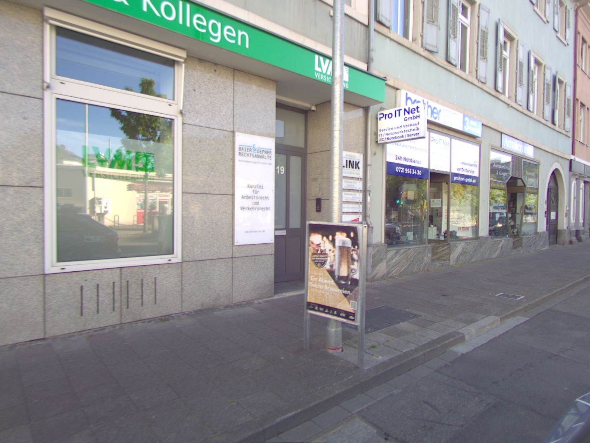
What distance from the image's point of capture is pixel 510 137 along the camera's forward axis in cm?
1185

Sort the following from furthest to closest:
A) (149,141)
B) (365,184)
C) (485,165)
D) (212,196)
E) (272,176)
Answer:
(485,165) → (365,184) → (272,176) → (212,196) → (149,141)

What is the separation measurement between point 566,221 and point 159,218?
18.5 metres

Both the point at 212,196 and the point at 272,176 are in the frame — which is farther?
the point at 272,176

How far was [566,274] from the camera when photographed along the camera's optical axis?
8185mm

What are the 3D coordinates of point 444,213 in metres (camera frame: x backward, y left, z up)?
(-11.01, -4.47, 0.25)

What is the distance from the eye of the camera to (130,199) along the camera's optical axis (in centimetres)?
433

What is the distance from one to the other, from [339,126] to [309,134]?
11.4ft

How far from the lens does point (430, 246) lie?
871 centimetres

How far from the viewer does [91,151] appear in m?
4.00

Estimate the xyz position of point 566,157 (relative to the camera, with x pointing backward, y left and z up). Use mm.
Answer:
(-16302, -12094, 2743)

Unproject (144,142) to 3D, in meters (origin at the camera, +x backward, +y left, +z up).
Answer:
(-4.39, 1.81, 0.92)

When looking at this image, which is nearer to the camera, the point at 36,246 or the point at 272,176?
the point at 36,246

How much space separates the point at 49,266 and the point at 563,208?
19.6m

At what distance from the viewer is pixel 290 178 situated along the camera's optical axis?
22.3ft

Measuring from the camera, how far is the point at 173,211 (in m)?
4.67

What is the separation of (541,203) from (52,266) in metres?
15.8

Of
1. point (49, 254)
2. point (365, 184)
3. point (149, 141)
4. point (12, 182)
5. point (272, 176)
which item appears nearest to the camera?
point (12, 182)

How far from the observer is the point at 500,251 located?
11498mm

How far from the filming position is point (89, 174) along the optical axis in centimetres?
407

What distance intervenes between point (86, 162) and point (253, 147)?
223 centimetres

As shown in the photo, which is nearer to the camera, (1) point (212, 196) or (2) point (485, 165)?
(1) point (212, 196)

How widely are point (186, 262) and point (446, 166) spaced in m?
7.14
